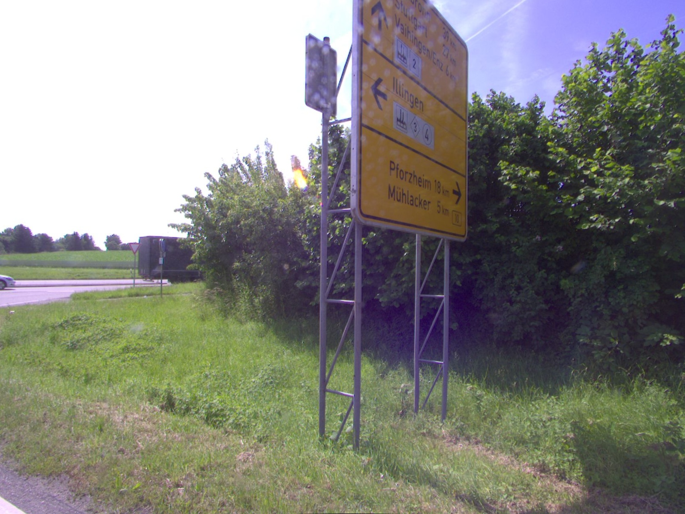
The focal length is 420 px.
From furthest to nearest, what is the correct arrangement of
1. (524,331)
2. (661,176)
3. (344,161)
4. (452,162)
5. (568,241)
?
(568,241), (524,331), (661,176), (452,162), (344,161)

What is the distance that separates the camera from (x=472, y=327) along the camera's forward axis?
788cm

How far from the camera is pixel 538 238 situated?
286 inches

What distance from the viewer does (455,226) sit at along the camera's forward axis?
5379mm

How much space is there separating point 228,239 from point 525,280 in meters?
10.1

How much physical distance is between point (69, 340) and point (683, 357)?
1187cm

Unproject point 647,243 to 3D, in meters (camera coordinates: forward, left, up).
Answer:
(6.34, -4.64, 0.20)

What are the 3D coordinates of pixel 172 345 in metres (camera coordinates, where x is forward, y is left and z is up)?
(9.11, 3.68, -1.84)

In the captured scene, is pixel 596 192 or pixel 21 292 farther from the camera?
pixel 21 292

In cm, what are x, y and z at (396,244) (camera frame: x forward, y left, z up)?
(786, -100, 22)

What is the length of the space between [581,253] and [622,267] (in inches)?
46.0

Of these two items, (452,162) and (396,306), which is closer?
(452,162)

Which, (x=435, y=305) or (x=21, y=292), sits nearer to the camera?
(x=435, y=305)

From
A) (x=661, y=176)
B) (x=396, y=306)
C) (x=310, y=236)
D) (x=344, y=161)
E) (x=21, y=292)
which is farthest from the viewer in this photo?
(x=21, y=292)

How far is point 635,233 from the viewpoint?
20.8ft

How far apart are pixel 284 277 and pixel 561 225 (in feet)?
20.7

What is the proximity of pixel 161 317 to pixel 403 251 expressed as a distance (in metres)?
8.49

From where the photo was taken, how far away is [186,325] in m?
11.2

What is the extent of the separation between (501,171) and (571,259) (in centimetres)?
195

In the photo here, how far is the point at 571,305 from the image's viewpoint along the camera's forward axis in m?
7.21

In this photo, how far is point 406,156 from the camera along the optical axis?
14.1ft

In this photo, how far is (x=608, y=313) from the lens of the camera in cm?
622

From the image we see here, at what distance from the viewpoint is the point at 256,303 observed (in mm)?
11620
